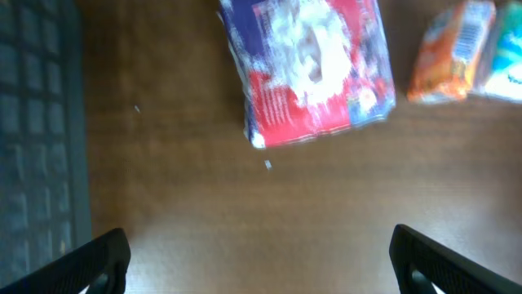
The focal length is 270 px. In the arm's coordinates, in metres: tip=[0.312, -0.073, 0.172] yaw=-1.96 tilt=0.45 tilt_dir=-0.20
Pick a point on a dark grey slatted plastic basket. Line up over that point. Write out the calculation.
Dark grey slatted plastic basket: at (44, 194)
Going straight down, the gripper lands at: (276, 178)
Error right in the picture ≈ -0.193 m
Error up in the picture ≈ -0.010 m
Picture right, in the arm's axes = (cos(yaw), sin(yaw)) = (cos(-1.96), sin(-1.96)) = (-0.379, -0.925)
Picture up, in the arm's axes = (-sin(yaw), cos(yaw)) = (0.925, -0.379)
Move = error right × picture right + error up × picture up = -0.193 × (-0.379, -0.925) + (-0.010) × (0.925, -0.379) = (0.064, 0.182) m
New position = tip + move = (0.312, -0.073) + (0.064, 0.182) = (0.376, 0.109) m
Length of the move = √(0.064² + 0.182²) = 0.193 m
Lined up already (within 0.02 m)? 0.193 ≥ 0.02, so no
